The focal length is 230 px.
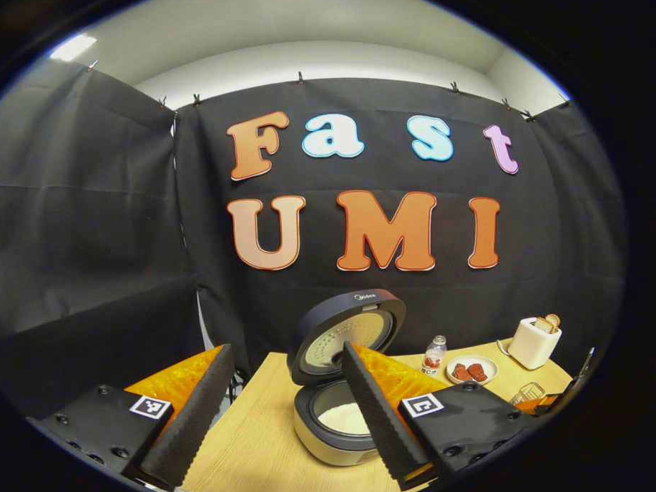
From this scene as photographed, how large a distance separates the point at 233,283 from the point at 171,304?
11.32 inches

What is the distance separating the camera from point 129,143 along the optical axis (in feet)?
1.68

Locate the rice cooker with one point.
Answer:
[336, 434]

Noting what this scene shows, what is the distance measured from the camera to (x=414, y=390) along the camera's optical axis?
8.3 centimetres

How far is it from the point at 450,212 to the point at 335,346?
0.66 meters

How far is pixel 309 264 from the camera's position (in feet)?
2.63

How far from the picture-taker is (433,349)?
52.9 cm

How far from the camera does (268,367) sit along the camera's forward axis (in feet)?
2.21

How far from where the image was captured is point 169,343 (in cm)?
63.3

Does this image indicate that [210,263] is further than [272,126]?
Yes

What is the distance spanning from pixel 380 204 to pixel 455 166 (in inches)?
14.36

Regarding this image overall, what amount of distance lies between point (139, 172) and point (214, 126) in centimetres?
40.5

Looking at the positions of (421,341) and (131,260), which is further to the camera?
(421,341)

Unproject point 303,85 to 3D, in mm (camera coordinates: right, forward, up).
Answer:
(-57, 750, 782)

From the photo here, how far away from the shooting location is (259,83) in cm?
76.9

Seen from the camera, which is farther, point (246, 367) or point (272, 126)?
point (246, 367)

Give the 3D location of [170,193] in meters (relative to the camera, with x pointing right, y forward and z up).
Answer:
(-0.646, 0.768, 0.261)

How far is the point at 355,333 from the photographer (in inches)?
14.95
